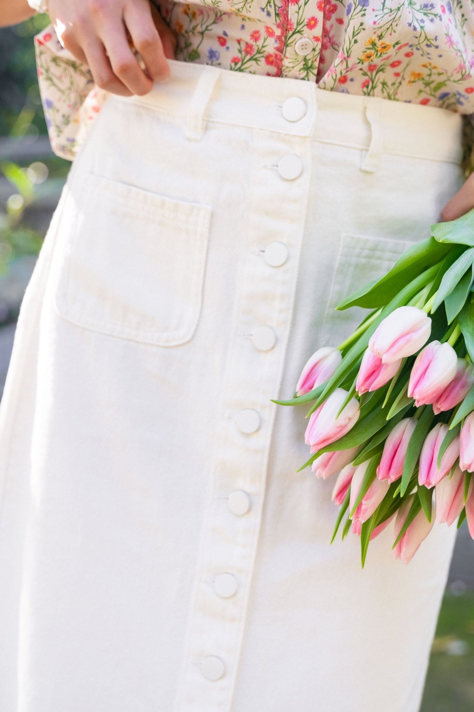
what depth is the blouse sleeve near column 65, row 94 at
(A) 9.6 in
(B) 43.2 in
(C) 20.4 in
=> (B)
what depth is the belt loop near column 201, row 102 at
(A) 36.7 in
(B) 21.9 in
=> (A)
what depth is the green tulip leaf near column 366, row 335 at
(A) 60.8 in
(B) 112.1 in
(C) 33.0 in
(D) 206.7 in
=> (C)
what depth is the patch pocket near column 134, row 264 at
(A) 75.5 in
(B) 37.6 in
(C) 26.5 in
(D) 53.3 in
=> (B)
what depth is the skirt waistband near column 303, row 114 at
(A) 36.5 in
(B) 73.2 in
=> (A)
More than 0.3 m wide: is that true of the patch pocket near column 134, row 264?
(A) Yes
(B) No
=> (B)
